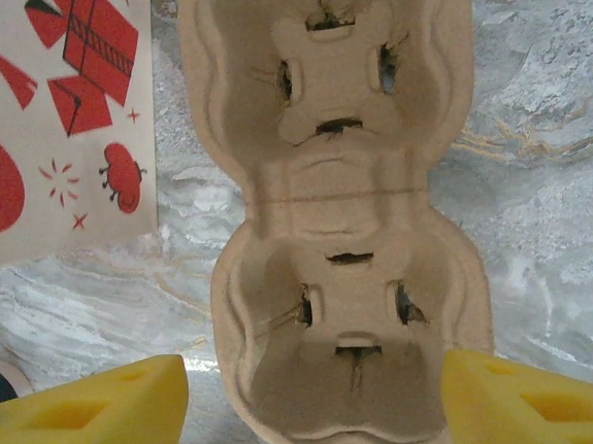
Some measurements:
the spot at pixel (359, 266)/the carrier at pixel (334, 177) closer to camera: carrier at pixel (334, 177)
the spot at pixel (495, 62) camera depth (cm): 19.3
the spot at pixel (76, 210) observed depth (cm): 19.2
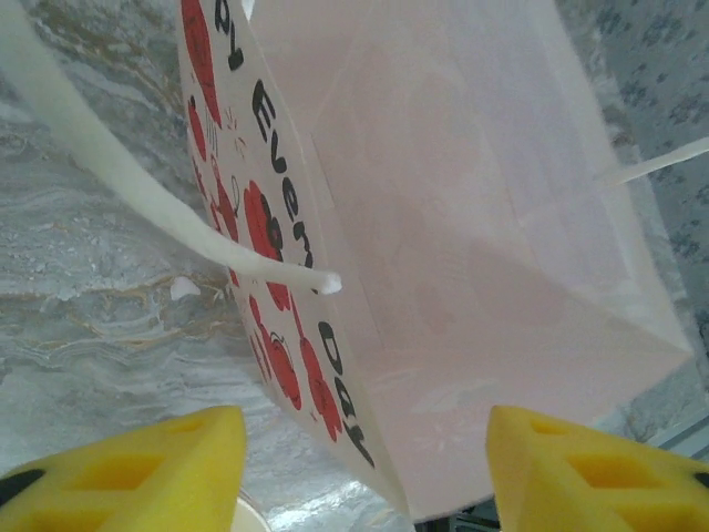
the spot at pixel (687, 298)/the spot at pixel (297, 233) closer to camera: spot at pixel (297, 233)
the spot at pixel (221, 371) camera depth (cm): 33.9
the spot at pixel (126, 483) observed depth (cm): 7.1
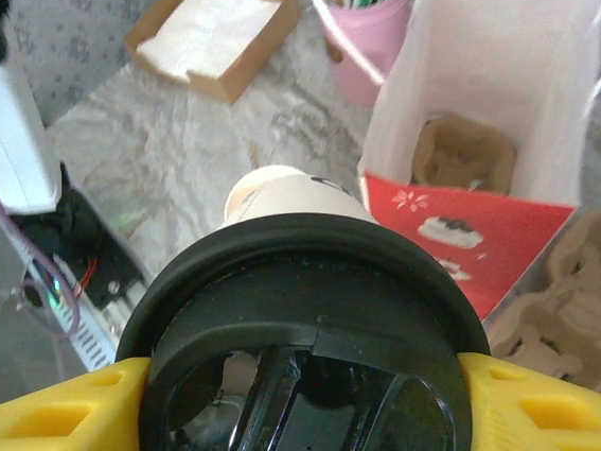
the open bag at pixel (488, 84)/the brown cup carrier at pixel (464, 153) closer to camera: open bag
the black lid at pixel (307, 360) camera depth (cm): 7.6
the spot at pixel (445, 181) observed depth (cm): 48.9
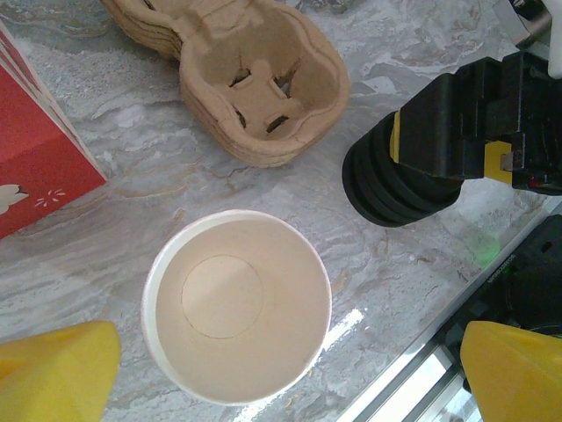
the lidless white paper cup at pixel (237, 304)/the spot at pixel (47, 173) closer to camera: spot at pixel (47, 173)
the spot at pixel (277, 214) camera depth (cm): 28.7
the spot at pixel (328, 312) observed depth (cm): 16.6
